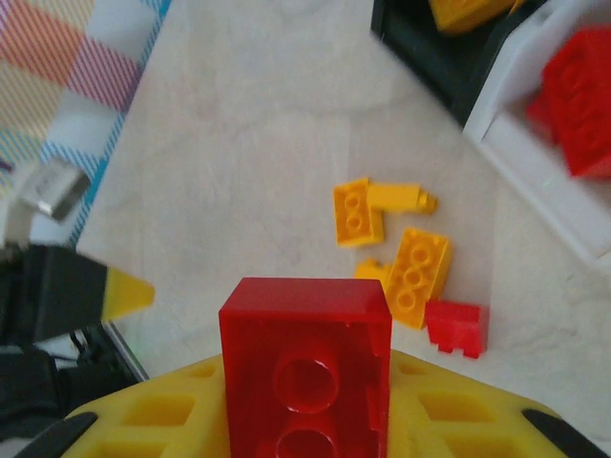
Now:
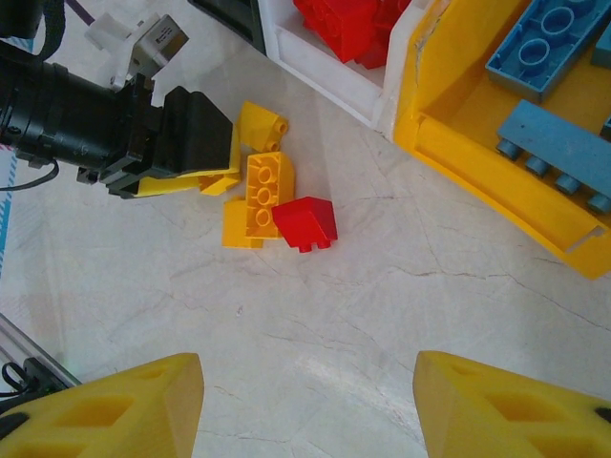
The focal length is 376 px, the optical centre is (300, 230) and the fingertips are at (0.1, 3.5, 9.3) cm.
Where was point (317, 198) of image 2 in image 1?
[482, 307]
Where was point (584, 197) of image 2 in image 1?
out of view
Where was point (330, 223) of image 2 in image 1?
[484, 334]
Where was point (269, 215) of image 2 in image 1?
[414, 301]
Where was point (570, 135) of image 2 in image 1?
out of view
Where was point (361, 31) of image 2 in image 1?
out of view
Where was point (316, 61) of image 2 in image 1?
[537, 164]
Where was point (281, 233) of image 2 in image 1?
[426, 327]
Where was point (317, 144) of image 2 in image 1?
[487, 236]
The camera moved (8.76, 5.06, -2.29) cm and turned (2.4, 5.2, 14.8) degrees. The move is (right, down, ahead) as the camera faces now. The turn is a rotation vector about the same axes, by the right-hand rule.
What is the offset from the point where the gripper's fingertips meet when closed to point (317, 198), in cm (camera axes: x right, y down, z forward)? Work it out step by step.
Match in image 1: (482, 307)
Lens distortion: small
With the camera's turn undone = (482, 307) rotated by (-2.4, -5.2, -14.8) degrees = (458, 277)
Shift in x = 458 - 317 = 141 px
Pixels from centre = 458 - 300 = 158 px
Depth = (focal length * move right - pixels from centre * move ahead) / shift = (376 * 8.76 - 158 * (-2.29)) / 141 = (3293.76 - (-361.82)) / 141 = 3655.58 / 141 = 25.9 cm
Right of the camera = (x - centre x) * depth / focal length = (317 - 300) * 25.9 / 376 = 1.2 cm
Down from the camera = (y - centre y) * depth / focal length = (198 - 230) * 25.9 / 376 = -2.2 cm
From the fingertips = (right, down, depth) - fingertips = (1.2, -2.2, 25.9) - (0.1, 3.5, 9.3) = (1.1, -5.7, 16.6) cm
Between the fingers? no
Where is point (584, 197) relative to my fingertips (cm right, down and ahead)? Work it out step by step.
Match in image 1: out of view, so can't triangulate
Depth by eye ≈ 17.5 cm
Right of the camera ≈ 13.4 cm
Down from the camera ≈ -1.5 cm
From the fingertips = (right, down, depth) - fingertips = (13.4, -1.5, 17.5) - (0.1, 3.5, 9.3) = (13.3, -5.0, 8.2) cm
Between the fingers? no
